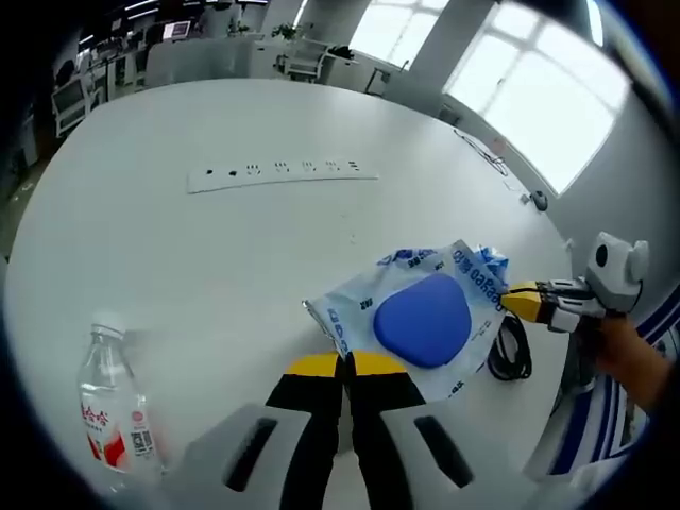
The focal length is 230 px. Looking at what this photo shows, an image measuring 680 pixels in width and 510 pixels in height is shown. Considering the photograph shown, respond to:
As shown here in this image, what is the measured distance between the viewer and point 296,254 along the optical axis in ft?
0.723

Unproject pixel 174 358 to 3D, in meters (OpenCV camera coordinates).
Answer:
(-0.133, 0.083, 0.121)

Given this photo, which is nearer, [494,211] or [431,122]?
[494,211]

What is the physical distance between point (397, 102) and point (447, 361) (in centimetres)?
153.1

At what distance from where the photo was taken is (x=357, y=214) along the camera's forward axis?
0.950ft

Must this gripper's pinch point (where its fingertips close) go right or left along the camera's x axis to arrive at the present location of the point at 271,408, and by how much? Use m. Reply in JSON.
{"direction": "left", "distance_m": 0.024}

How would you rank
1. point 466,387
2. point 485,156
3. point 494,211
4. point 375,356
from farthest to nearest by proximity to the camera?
point 485,156
point 494,211
point 466,387
point 375,356

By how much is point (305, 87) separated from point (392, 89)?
84.6 cm

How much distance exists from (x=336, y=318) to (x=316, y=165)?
26.5 centimetres

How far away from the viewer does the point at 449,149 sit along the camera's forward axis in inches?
28.41

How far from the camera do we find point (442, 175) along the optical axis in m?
0.500

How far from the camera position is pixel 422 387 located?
125 mm

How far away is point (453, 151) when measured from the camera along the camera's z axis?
722 millimetres

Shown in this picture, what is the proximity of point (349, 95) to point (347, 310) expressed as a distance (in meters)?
0.849

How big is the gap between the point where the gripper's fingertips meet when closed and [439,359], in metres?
0.075

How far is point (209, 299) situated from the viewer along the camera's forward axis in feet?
0.531

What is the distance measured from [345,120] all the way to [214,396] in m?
0.581

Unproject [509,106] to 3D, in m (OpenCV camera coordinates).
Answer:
(1.633, -1.456, 1.415)

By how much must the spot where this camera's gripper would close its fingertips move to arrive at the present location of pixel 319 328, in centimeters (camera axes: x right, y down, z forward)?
(-2.1, 1.5, 6.0)

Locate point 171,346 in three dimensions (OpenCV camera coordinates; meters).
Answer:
(-0.138, 0.075, 0.125)

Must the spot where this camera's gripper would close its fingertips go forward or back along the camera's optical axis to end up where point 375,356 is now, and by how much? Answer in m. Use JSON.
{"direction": "back", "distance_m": 0.021}

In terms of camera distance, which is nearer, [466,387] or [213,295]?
[213,295]

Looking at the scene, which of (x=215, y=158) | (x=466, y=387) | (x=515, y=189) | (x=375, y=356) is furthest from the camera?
(x=515, y=189)

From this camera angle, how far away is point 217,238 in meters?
0.196

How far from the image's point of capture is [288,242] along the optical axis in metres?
0.225

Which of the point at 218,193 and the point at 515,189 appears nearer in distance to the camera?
the point at 218,193

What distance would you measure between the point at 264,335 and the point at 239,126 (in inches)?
14.18
